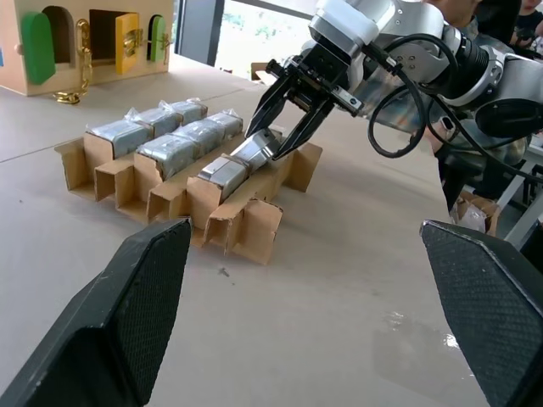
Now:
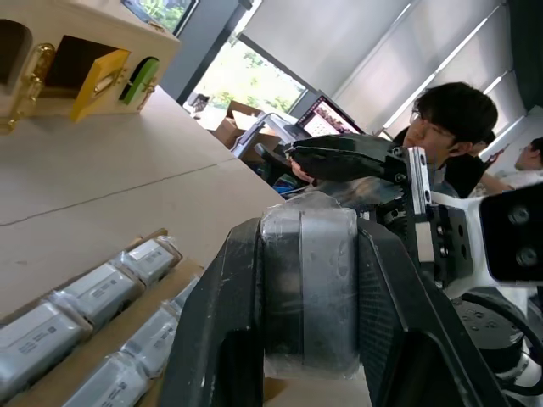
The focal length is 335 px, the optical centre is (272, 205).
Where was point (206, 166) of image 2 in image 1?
[235, 91]
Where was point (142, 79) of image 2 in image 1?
[156, 36]
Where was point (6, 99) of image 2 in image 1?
[74, 72]
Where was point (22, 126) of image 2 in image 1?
[91, 90]
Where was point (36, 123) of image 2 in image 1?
[99, 87]
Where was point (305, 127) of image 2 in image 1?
hidden
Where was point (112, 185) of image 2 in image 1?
hidden
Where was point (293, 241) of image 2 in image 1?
moved
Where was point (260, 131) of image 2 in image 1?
hidden
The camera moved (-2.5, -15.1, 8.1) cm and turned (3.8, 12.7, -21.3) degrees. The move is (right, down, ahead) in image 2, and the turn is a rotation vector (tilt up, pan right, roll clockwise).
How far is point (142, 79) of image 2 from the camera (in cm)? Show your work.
In image 1: (156, 36)
Lens distortion: small
Without the rotation = (156, 36) rotated by (-3.8, -12.7, 21.3) degrees = (145, 4)
Disparity in y = 4 − 79 = -75 px
Pixels from centre = 4 − 205 = -201 px
Depth = (focal length × move down − pixels from centre × move ahead) / disparity = (335 × (-15.1) − (-201) × 8.1) / (-75) = (-5058.5 − (-1628.1)) / (-75) = -3430.4 / (-75) = 45.7 cm
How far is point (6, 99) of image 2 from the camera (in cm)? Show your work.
In image 1: (74, 72)
Lens distortion: too large to triangulate
Depth ≈ 30.7 cm
